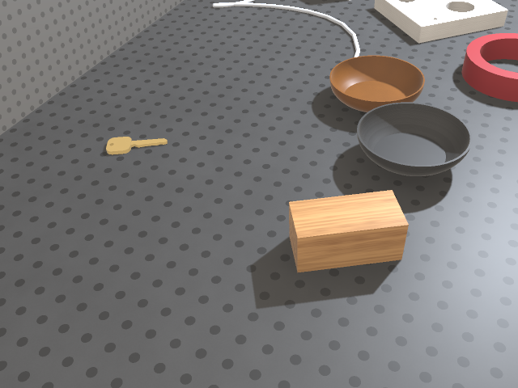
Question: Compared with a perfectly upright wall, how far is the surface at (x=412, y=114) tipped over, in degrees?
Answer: 30

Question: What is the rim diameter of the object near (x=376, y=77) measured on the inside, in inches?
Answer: 3.4

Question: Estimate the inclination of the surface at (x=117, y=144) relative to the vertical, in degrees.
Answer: 89

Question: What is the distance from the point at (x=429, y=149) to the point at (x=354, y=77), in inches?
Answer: 5.4

